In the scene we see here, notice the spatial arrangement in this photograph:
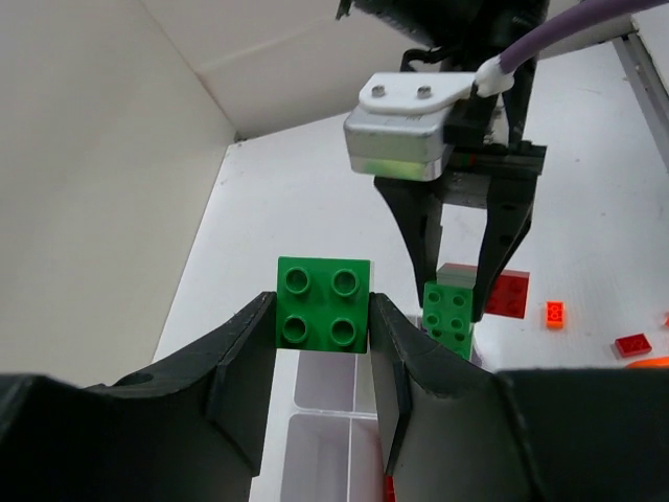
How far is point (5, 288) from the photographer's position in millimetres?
443

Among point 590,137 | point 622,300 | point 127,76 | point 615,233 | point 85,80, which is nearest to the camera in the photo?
point 622,300

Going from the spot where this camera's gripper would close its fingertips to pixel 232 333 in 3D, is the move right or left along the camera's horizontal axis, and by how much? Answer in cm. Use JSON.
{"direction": "left", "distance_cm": 2.1}

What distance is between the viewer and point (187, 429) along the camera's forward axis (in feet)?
0.203

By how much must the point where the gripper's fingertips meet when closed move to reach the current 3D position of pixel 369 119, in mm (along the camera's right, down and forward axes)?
(19, -71, 14)

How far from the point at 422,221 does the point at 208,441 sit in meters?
0.202

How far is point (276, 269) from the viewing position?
0.620 m

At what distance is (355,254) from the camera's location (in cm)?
57.5

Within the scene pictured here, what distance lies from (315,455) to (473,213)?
0.352m

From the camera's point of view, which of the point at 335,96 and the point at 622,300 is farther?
the point at 335,96

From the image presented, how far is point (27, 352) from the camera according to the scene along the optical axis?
1.496 feet

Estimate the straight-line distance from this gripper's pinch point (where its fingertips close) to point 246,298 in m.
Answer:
0.481

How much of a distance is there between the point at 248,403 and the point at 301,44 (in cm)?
74.4

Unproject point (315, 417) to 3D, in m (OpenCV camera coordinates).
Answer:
(-0.019, 0.135, 0.342)

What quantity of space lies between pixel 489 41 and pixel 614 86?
468 millimetres

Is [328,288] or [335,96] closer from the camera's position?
[328,288]

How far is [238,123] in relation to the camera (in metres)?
0.885

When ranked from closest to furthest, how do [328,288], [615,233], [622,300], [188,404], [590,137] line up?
[188,404] < [328,288] < [622,300] < [615,233] < [590,137]

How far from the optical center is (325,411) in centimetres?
34.0

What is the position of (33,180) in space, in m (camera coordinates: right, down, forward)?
(-0.362, -0.091, 0.483)

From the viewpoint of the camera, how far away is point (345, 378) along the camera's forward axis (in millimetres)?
442

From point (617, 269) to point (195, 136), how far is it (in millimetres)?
703

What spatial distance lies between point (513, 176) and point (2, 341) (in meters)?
0.520

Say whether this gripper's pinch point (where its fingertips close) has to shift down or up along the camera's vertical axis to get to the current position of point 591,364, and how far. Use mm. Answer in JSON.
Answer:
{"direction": "down", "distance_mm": 88}

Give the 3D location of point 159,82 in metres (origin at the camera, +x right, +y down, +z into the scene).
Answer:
(-0.306, -0.299, 0.696)

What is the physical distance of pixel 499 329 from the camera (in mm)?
443

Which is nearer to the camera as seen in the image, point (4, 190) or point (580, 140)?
point (4, 190)
